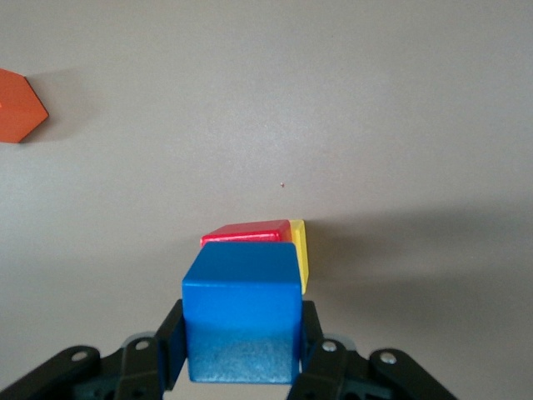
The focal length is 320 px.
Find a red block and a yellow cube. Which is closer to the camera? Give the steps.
Red block: at (265, 231), depth ≈ 18.9 cm
Yellow cube: at (296, 224), depth ≈ 26.2 cm
Comparison: 18.9 < 26.2
Closer: red block
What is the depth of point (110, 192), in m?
0.312
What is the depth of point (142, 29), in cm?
29.2
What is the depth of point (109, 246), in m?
0.317
